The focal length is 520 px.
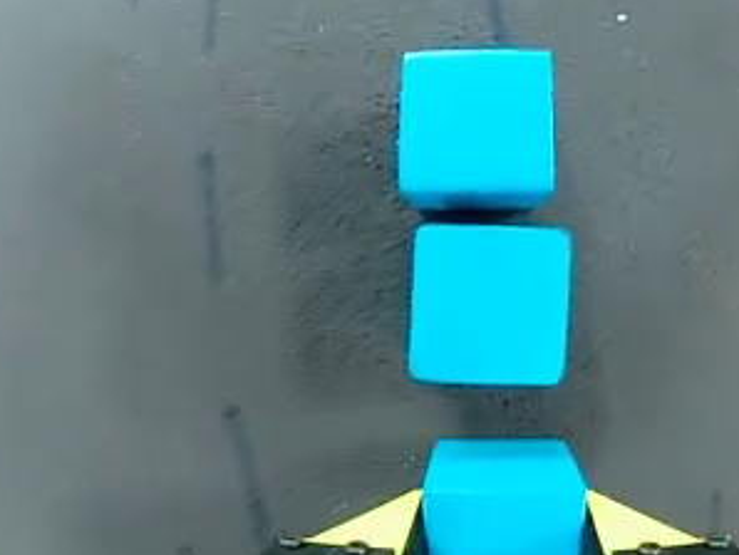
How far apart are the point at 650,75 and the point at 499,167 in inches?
2.43

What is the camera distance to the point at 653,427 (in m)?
0.117

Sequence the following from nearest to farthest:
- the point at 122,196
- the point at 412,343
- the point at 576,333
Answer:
the point at 412,343 → the point at 576,333 → the point at 122,196

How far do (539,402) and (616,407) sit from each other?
0.020m

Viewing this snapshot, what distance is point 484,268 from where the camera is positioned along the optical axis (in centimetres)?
9.7

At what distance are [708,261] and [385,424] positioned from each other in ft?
0.312

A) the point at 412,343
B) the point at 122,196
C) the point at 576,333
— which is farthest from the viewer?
the point at 122,196

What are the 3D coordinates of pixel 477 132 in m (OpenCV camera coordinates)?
(0.020, -0.028, 0.097)

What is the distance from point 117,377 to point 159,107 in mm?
83

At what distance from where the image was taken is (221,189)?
142mm

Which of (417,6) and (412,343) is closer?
(412,343)

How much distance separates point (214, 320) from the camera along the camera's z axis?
0.468 ft

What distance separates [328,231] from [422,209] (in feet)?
0.082

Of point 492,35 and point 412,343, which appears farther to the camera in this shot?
point 492,35

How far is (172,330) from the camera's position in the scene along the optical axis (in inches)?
5.75

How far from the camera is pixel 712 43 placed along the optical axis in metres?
0.112

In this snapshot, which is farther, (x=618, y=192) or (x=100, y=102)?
(x=100, y=102)

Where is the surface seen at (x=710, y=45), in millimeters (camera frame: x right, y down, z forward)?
(90, -68, 112)

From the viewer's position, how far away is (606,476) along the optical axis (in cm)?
12.0

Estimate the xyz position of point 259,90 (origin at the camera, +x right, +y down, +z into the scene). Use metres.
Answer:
(-0.033, -0.052, 0.140)

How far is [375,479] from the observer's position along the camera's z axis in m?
0.133

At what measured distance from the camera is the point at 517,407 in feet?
0.411

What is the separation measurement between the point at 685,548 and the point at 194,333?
131 mm
